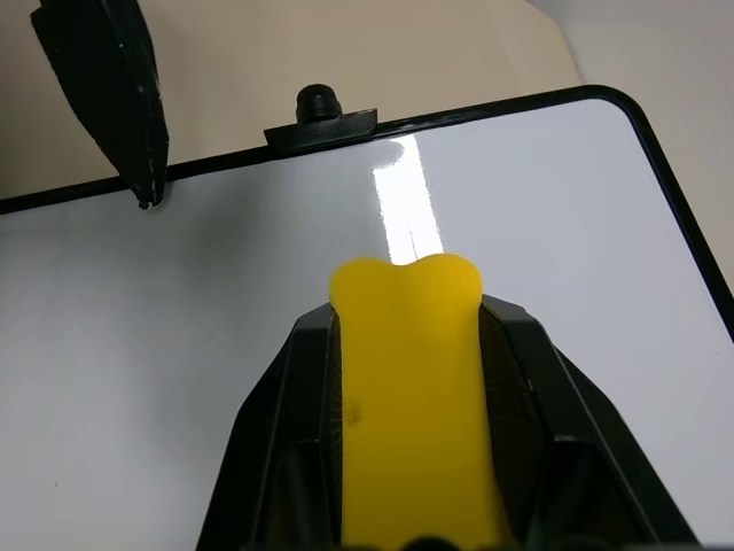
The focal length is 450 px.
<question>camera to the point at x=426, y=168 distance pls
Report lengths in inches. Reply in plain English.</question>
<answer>The camera sees the point at x=426, y=168 at a depth of 5 inches.</answer>
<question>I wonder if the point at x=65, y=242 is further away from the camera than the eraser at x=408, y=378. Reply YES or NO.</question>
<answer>YES</answer>
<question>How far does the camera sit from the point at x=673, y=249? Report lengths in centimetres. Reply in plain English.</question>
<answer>From the lens, the point at x=673, y=249 is about 11 centimetres away.</answer>
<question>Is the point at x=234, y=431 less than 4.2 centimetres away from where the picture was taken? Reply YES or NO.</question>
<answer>NO</answer>
